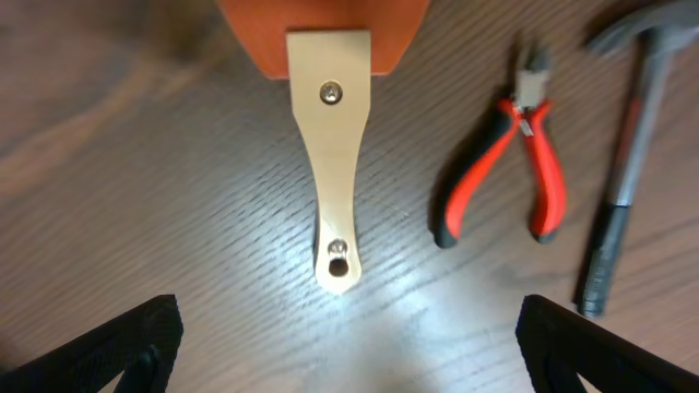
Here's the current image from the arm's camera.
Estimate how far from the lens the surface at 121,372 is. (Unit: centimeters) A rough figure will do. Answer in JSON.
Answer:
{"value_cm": 7}
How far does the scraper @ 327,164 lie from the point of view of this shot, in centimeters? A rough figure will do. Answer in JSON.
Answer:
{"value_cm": 16}
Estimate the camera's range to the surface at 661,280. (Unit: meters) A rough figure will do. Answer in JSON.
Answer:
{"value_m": 0.24}
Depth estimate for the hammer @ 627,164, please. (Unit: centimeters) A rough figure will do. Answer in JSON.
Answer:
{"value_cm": 19}
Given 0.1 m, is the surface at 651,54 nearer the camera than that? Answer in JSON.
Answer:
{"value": false}
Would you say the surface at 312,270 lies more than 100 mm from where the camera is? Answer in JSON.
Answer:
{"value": true}
